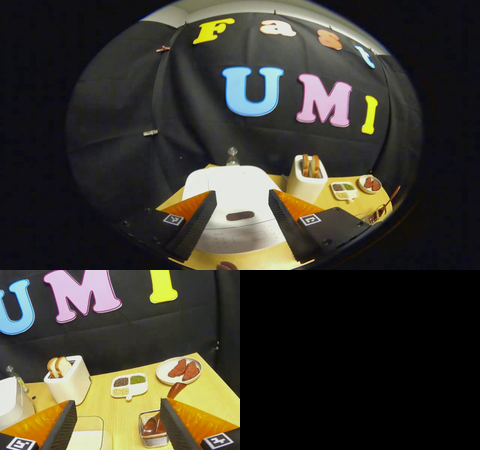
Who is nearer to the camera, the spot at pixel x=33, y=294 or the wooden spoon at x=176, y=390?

The wooden spoon at x=176, y=390

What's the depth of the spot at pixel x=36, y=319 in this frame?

811 millimetres

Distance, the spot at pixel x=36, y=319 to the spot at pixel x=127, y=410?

684 millimetres

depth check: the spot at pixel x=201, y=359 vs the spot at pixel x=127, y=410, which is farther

The spot at pixel x=201, y=359

